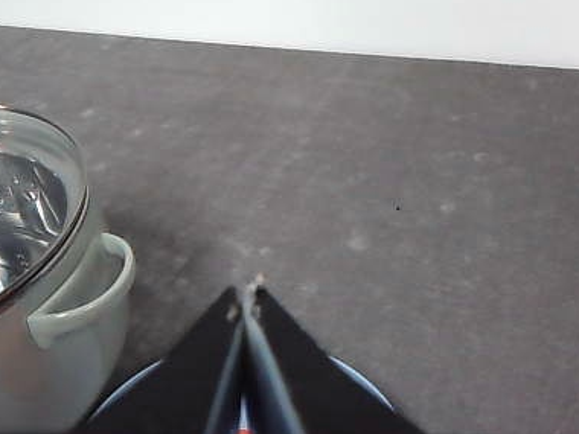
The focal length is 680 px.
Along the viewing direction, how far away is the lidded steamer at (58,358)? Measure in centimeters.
37.4

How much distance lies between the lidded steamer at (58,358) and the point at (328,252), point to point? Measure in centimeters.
24.2

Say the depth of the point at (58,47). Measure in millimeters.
883

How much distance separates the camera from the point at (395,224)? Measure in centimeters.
57.2

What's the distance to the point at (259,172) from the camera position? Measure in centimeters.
63.9

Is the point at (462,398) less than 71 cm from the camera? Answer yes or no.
yes

